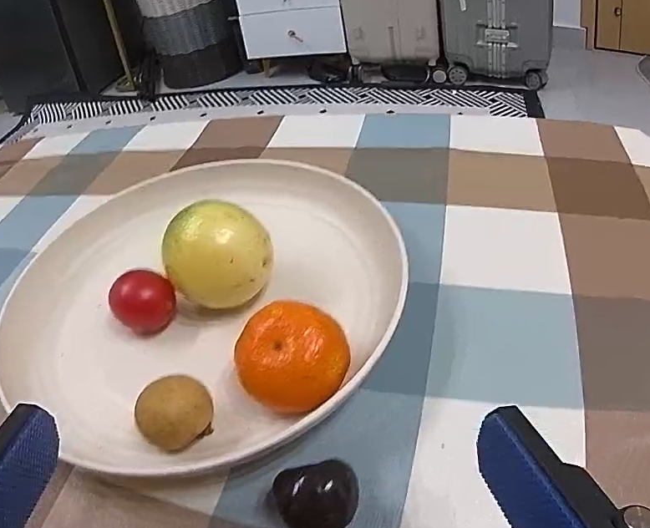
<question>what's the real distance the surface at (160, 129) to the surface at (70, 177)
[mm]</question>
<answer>88 millimetres</answer>
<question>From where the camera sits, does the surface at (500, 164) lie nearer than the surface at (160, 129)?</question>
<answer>Yes</answer>
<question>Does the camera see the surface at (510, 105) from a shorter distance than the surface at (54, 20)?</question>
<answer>Yes</answer>
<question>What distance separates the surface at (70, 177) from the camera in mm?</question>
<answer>378 millimetres</answer>
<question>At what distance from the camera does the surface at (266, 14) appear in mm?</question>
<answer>1548 millimetres</answer>
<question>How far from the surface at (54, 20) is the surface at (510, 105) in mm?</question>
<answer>1688 millimetres</answer>
